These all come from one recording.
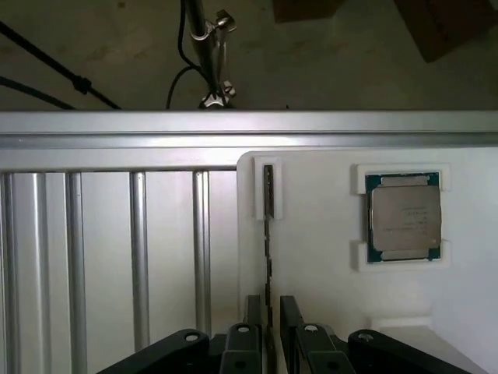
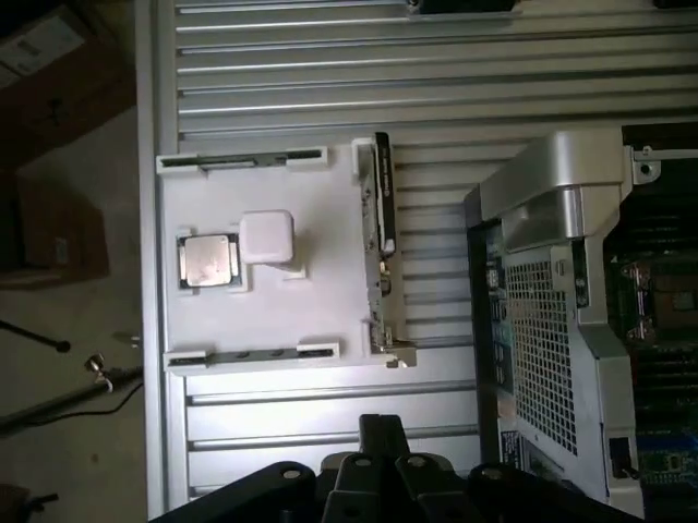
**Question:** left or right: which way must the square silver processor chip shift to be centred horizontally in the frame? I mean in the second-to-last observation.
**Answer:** Left.

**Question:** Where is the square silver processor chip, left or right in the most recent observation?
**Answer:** Left.

